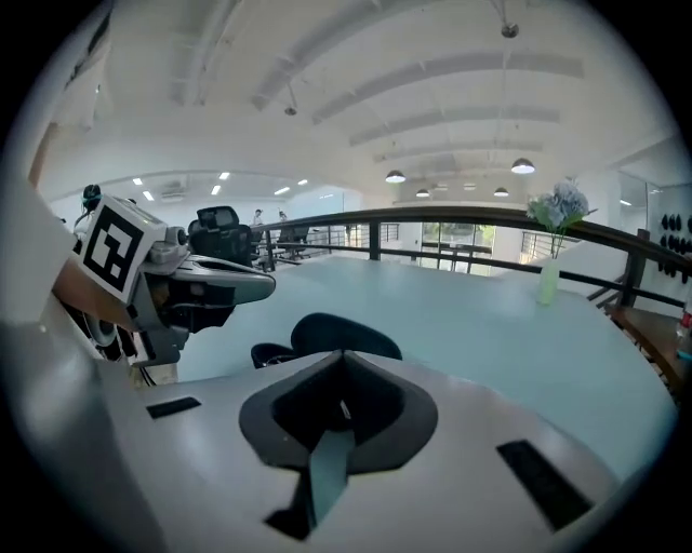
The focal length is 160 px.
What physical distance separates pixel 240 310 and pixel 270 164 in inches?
170.53

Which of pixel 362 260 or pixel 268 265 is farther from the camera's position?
pixel 268 265

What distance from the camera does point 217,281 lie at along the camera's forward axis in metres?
0.12

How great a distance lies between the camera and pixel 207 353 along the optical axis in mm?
206

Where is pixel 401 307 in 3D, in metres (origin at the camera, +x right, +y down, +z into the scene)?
(0.124, 0.080, 0.354)

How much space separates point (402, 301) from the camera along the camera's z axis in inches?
15.03

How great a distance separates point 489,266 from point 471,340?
1.940 feet

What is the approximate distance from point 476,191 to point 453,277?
6.01 metres

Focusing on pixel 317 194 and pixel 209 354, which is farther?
pixel 317 194

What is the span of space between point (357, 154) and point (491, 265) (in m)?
5.27

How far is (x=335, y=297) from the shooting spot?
16.69 inches

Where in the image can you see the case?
[346,335]

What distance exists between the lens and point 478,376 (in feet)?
0.51

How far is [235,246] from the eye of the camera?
1.12 meters

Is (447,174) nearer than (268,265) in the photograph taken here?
No

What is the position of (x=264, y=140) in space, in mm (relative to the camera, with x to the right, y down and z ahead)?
(-1855, -2953, 2853)

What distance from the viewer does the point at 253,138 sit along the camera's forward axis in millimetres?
2685

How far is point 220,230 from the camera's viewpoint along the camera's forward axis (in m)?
0.99
